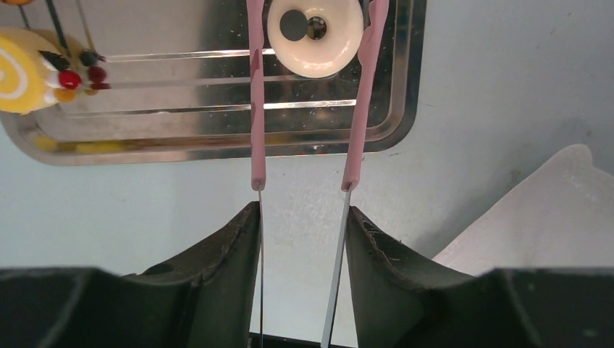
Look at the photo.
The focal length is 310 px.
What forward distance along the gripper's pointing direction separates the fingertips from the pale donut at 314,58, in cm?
About 13.1 cm.
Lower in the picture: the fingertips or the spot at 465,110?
The fingertips.
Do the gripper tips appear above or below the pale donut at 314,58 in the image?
Below.
